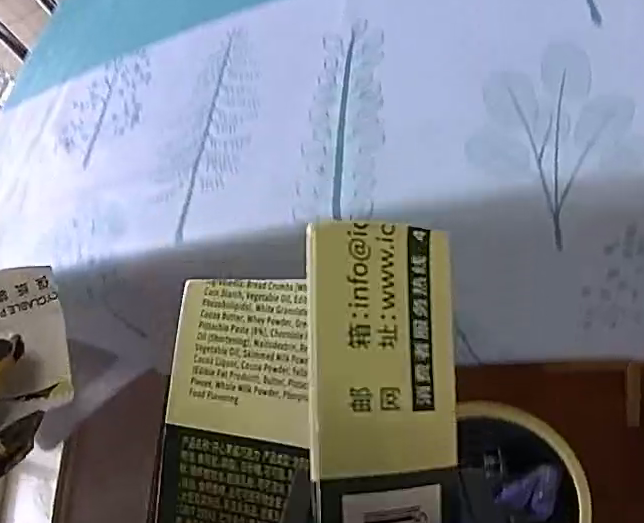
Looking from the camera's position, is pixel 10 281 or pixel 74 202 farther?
pixel 74 202

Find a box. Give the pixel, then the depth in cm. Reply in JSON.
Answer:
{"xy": [382, 470], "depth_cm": 10.2}

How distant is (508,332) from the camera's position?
336 mm

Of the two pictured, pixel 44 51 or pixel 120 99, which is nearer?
pixel 120 99

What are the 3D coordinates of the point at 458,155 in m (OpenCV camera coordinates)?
(0.057, -0.045, 0.252)

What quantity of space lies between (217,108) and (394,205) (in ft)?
0.459

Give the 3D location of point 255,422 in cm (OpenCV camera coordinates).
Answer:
(-1.6, 3.8, 14.1)

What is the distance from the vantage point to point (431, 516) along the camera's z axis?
10.0 cm

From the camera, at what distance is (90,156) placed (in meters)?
0.375

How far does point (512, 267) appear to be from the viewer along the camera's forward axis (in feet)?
0.896

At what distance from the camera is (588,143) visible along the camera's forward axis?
22.8cm

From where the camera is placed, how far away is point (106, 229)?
330mm

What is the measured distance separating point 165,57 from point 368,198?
0.724 ft

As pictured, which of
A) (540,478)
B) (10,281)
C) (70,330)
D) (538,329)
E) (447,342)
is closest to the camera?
(447,342)

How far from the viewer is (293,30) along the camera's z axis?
13.72 inches

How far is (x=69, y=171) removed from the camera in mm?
380

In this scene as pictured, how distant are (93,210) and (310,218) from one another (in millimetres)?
152

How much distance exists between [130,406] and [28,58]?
21.48 inches
